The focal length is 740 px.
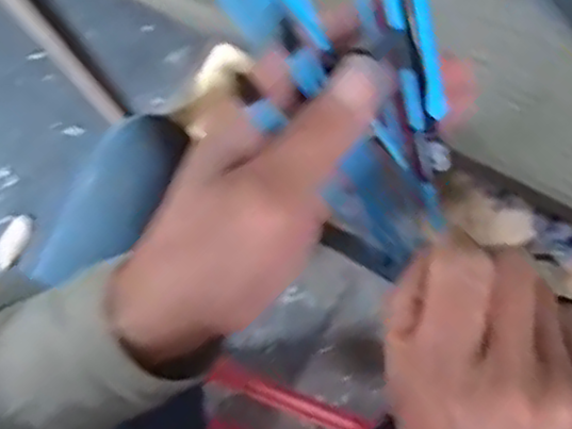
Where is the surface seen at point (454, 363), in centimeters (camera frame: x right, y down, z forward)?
(5.4, 4.7, 23.2)

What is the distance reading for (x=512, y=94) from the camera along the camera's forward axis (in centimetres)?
36.1

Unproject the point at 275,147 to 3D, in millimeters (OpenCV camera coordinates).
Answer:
(-3, -23, 246)

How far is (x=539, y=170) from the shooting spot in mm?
352

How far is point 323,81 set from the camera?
250mm

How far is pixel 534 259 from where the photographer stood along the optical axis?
3.002 ft

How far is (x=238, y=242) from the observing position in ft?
0.80

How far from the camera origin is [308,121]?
0.25 metres

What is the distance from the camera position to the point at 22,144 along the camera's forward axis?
120.2 cm

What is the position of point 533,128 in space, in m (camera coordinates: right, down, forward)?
(0.123, -0.043, 0.356)

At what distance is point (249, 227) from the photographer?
24.1cm

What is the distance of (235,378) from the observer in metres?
1.06
